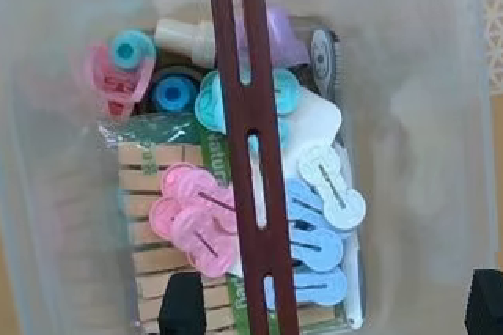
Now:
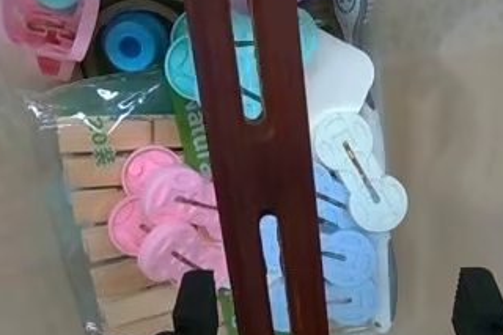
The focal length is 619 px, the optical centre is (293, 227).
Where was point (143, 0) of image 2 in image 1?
[182, 67]
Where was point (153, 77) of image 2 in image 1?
[186, 117]
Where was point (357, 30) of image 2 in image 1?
[330, 91]
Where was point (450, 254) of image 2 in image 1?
[408, 265]
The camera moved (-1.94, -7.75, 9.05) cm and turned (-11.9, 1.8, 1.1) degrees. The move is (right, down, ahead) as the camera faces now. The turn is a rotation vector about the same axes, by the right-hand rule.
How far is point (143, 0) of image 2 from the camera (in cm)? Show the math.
In image 1: (182, 67)
Lens distortion: small
With the camera's turn undone = (182, 67) rotated by (11.9, -1.8, -1.1) degrees = (147, -79)
Disparity in y = -79 − 0 = -79 px
Pixels from centre = -79 − 227 = -306 px
Depth = (focal length × move down − pixels from centre × move ahead) / disparity = (619 × (-7.75) − (-306) × 9.05) / (-79) = (-4797.25 − (-2769.3)) / (-79) = -2027.95 / (-79) = 25.7 cm
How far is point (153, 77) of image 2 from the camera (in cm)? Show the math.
In image 1: (186, 117)
Lens distortion: small
With the camera's turn undone = (186, 117) rotated by (11.9, -1.8, -1.1) degrees = (155, -21)
Disparity in y = -21 − 77 = -98 px
Pixels from centre = -21 − 227 = -248 px
Depth = (focal length × move down − pixels from centre × move ahead) / disparity = (619 × (-7.75) − (-248) × 9.05) / (-98) = (-4797.25 − (-2244.4)) / (-98) = -2552.85 / (-98) = 26.0 cm
